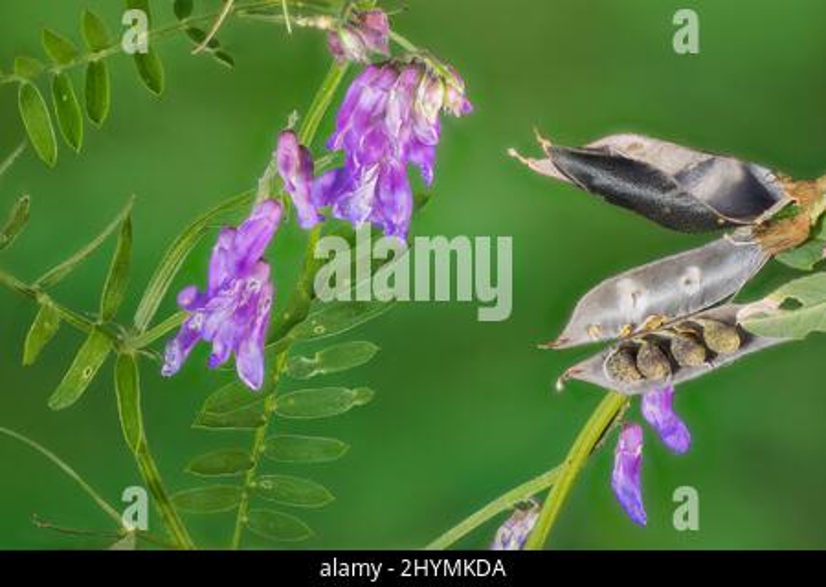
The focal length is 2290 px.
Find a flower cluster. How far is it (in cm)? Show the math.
Position in the image: (349, 191)
Endpoints: (169, 375), (423, 63)
Span in the image = sqrt((423 - 169)**2 + (375 - 63)**2) = 402 px
Physical span ~ 3.3 cm
Depth = focal length * physical span / span in the image = 2290 * 3.3 / 402 = 18.8 cm
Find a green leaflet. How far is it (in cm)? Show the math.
Position in the image: (178, 257)
Endpoints: (134, 323), (248, 191)
Span in the image = sqrt((248 - 134)**2 + (323 - 191)**2) = 174 px
Physical span ~ 1.4 cm
Depth = focal length * physical span / span in the image = 2290 * 1.4 / 174 = 18.4 cm
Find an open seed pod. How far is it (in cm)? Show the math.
Position in the image: (665, 182)
Endpoints: (511, 153), (782, 204)
Span in the image = sqrt((782 - 511)**2 + (204 - 153)**2) = 276 px
Physical span ~ 2.3 cm
Depth = focal length * physical span / span in the image = 2290 * 2.3 / 276 = 19.1 cm
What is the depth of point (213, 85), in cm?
19.0
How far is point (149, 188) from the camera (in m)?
0.190
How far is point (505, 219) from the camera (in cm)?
19.3
